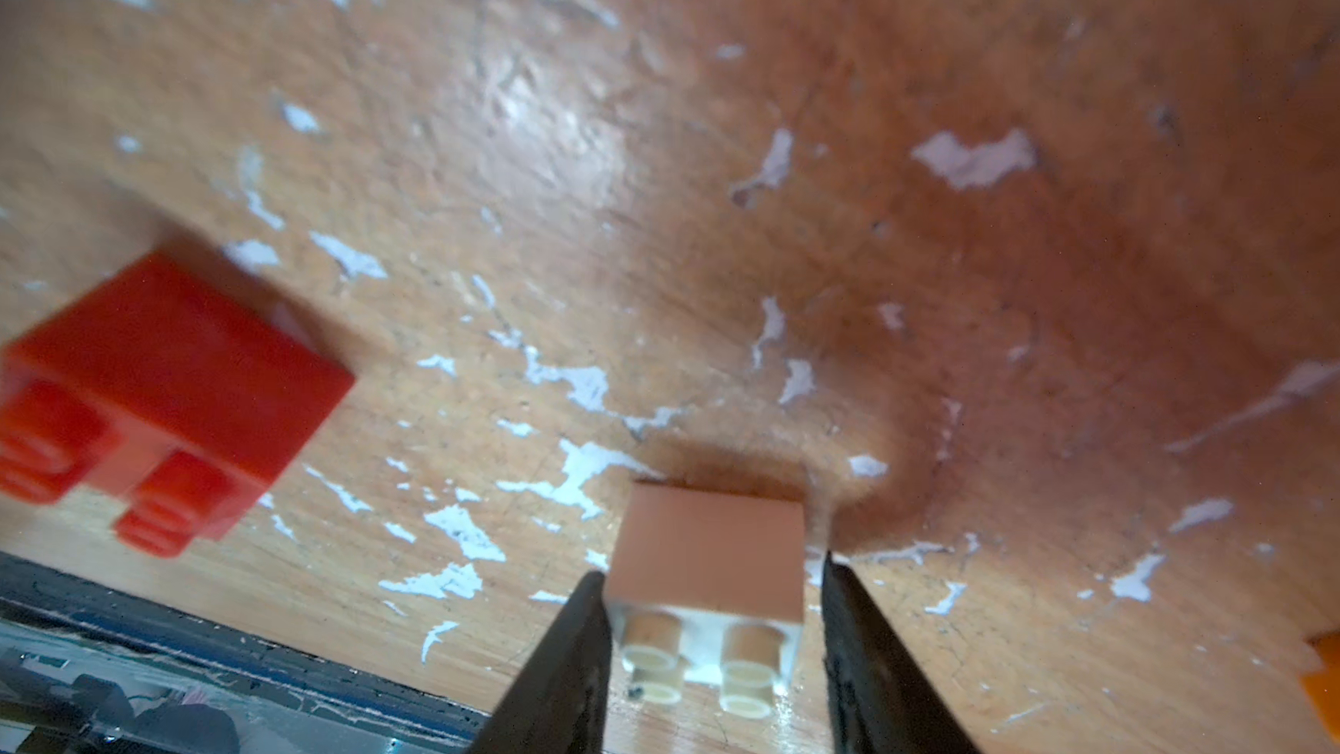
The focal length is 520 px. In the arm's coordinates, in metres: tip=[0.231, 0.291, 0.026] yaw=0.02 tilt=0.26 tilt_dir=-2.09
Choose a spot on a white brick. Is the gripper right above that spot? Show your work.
White brick: pixel (708, 547)
Going straight down, the gripper lands at: (720, 596)
Error right in the image ≈ -0.002 m
Error up in the image ≈ 0.017 m
Image right, in the arm's axes = (cos(yaw), sin(yaw)) = (cos(0.02), sin(0.02)) = (1.000, 0.020)
Image up, in the arm's axes = (-sin(yaw), cos(yaw)) = (-0.020, 1.000)
Move = error right * image right + error up * image up = -0.002 * (1.000, 0.020) + 0.017 * (-0.020, 1.000) = (-0.002, 0.017) m
Goal = tip + move = (0.231, 0.291) + (-0.002, 0.017) = (0.229, 0.308) m
Length of the move = sqrt((-0.002)^2 + 0.017^2) = 0.017 m
Lined up (within 0.02 m)? 0.017 < 0.02, so yes
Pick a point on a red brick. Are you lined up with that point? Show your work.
Red brick: pixel (168, 381)
Going straight down, the gripper lands at: (720, 596)
Error right in the image ≈ -0.075 m
Error up in the image ≈ 0.048 m
Image right, in the arm's axes = (cos(yaw), sin(yaw)) = (cos(0.02), sin(0.02)) = (1.000, 0.020)
Image up, in the arm's axes = (-sin(yaw), cos(yaw)) = (-0.020, 1.000)
Move = error right * image right + error up * image up = -0.075 * (1.000, 0.020) + 0.048 * (-0.020, 1.000) = (-0.076, 0.046) m
Goal = tip + move = (0.231, 0.291) + (-0.076, 0.046) = (0.155, 0.337) m
Length of the move = sqrt((-0.076)^2 + 0.046^2) = 0.089 m
Lined up (within 0.02 m)? 0.089 >= 0.02, so no
